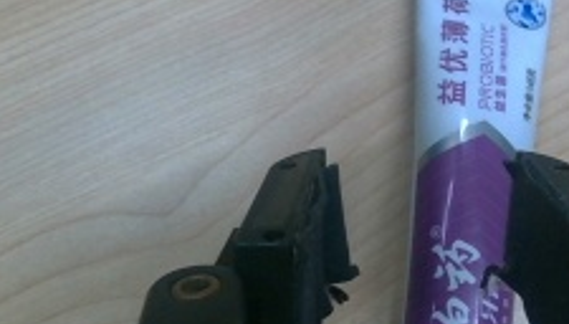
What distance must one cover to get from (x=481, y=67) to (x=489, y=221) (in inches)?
1.80

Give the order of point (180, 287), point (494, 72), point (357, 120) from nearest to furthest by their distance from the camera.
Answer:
point (180, 287) < point (494, 72) < point (357, 120)

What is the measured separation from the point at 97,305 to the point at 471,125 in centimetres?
12.5

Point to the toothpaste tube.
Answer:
[474, 206]

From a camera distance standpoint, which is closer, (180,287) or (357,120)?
(180,287)

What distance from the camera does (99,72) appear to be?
18.9cm

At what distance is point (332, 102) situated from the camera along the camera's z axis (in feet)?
0.576

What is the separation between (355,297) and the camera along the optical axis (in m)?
0.164

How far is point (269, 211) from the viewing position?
0.279 ft

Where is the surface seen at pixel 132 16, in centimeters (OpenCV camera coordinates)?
(-4.9, -4.7, 19.1)

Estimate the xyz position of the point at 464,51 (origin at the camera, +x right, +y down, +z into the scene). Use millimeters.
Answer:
(52, -32, 156)

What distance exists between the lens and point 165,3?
190mm

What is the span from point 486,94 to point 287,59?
0.065 meters

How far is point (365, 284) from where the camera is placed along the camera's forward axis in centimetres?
16.4

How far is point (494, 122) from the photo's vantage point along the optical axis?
0.148 meters

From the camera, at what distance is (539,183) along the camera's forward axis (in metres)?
0.085

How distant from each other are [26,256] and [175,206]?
4.9 centimetres

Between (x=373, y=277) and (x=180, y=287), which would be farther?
(x=373, y=277)
